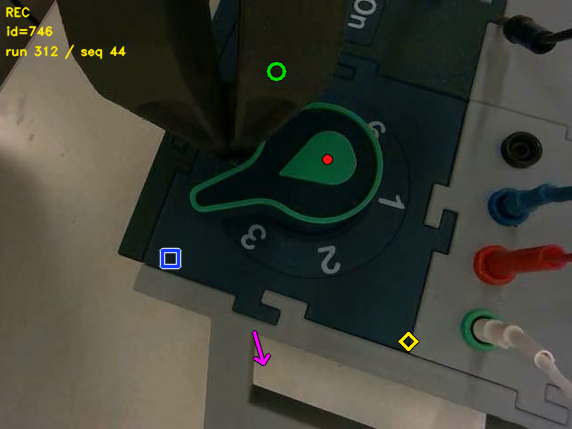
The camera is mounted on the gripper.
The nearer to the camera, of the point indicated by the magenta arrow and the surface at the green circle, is the surface at the green circle.
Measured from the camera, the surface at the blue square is 0.140 metres away.
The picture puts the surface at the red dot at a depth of 0.127 metres.
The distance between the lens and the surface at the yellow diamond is 0.136 metres.
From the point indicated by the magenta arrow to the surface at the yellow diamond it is 0.105 metres.
